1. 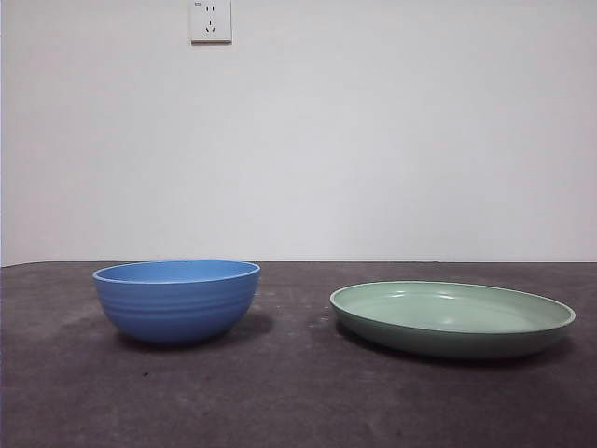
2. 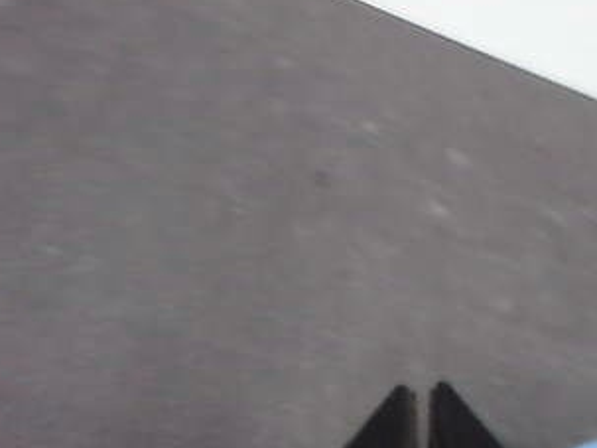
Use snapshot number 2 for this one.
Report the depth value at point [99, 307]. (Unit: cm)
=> approximately 39.4 centimeters
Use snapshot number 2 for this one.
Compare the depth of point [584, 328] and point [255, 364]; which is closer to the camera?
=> point [255, 364]
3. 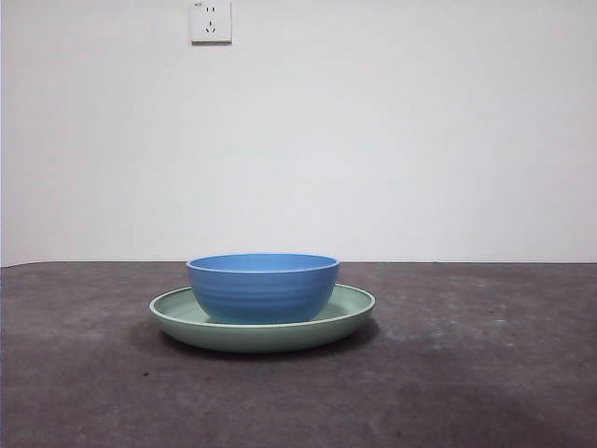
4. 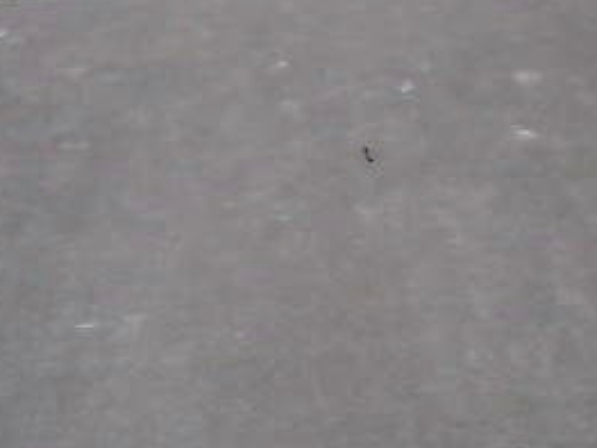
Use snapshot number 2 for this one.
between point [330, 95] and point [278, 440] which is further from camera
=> point [330, 95]
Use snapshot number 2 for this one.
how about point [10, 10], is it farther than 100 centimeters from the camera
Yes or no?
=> no
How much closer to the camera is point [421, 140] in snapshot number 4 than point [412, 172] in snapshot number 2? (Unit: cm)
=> 7.7 centimeters
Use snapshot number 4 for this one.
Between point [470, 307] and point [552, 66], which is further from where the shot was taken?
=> point [552, 66]
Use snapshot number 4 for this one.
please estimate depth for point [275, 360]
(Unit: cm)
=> approximately 34.3 centimeters
